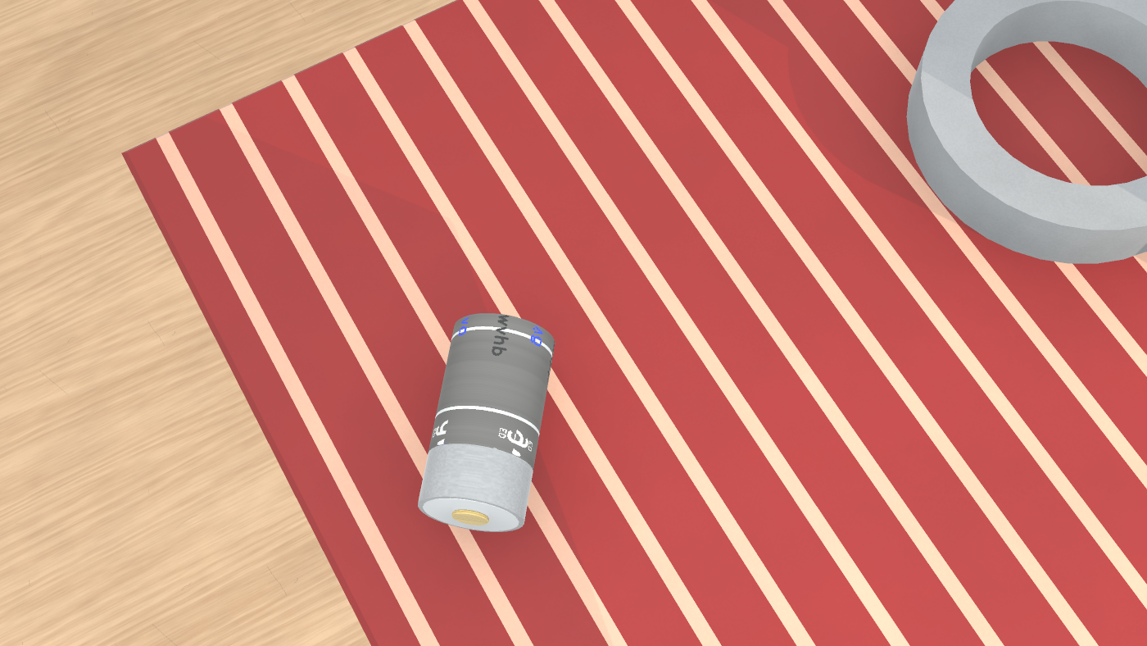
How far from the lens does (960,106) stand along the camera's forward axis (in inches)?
19.08

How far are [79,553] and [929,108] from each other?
90.4 centimetres

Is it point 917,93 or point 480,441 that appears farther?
point 917,93

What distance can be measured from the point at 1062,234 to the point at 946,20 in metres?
0.088

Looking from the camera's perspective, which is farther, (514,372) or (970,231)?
(970,231)

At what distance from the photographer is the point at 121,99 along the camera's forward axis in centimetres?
135.7

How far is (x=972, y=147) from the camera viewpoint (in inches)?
18.80

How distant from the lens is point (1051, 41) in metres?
0.525

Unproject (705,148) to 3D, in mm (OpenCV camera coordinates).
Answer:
(47, -62, 506)

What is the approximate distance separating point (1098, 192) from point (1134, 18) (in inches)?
2.93

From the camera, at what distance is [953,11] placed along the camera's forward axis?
501mm

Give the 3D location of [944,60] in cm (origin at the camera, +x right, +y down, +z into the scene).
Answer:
(12.9, -9.1, 49.3)

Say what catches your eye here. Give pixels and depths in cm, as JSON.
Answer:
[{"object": "battery", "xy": [487, 423], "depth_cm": 42.7}]

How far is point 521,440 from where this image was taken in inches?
16.96

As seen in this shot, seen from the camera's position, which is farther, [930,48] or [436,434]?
[930,48]

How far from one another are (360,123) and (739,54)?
0.463 ft

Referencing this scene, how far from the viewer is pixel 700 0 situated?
21.02 inches

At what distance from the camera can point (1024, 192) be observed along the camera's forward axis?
470 millimetres
